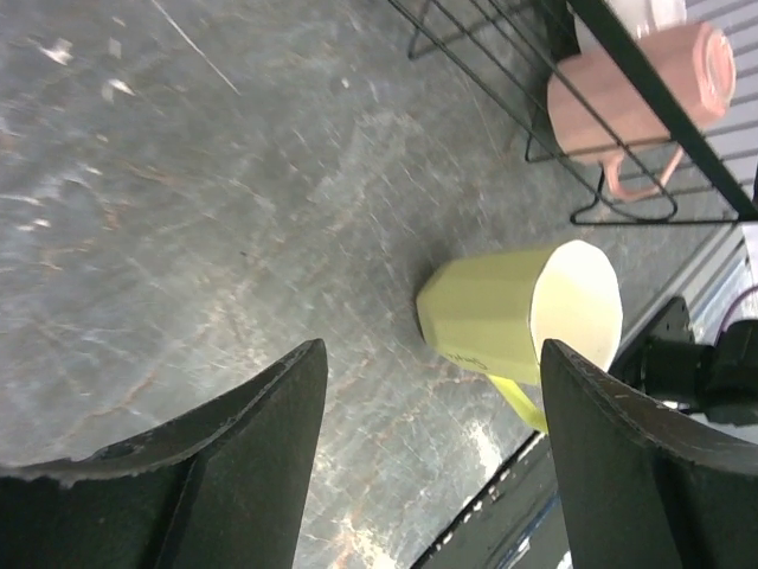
Query: In a NumPy image array indexed as img[row, col] with row 0 at the top, is the row index of the yellow-green mug seen at (500,301) larger than that of the pink mug seen at (688,50)?
Result: yes
Query: In 'from the camera, the pink mug seen at (688,50) is on the ___ of the yellow-green mug seen at (500,301)', which option is correct, right or left?
Result: right
Query: Tearing strips off a print of this image starting at its bottom, which of the pink mug seen at (688,50) or the yellow-green mug seen at (500,301) is torn away first?
Result: the yellow-green mug
Query: Which side of the yellow-green mug seen at (500,301), right or left from the camera's view, is farther from the pink mug seen at (688,50) for a hand to reach in?
Result: left
